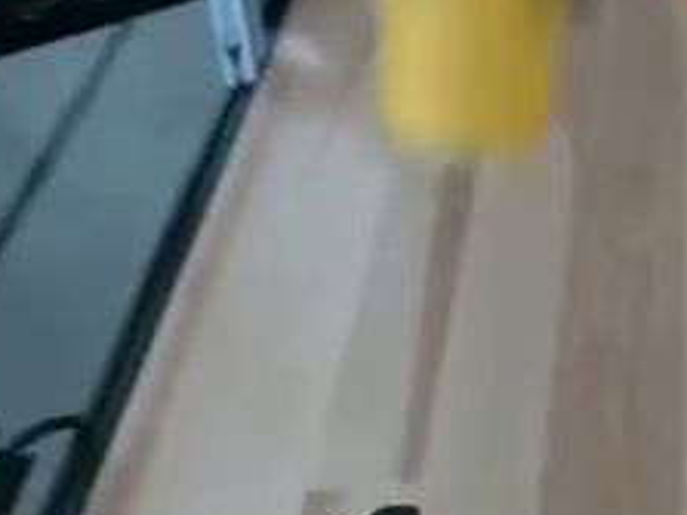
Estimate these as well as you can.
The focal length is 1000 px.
Give me the depth of pixel (269, 445). In inches, please.

14.9 in.

What is the direct line distance between pixel (1, 279) and pixel (235, 4)? In inches, please.

77.2 in.

What's the distance from my viewpoint to pixel (1, 279)? In inches, please.

95.3 in.

how far away is pixel (235, 4) from the camera in this shot
In inches, please.

23.3 in.

Distance of pixel (457, 20) from the lens? In inches, please.

6.3 in.

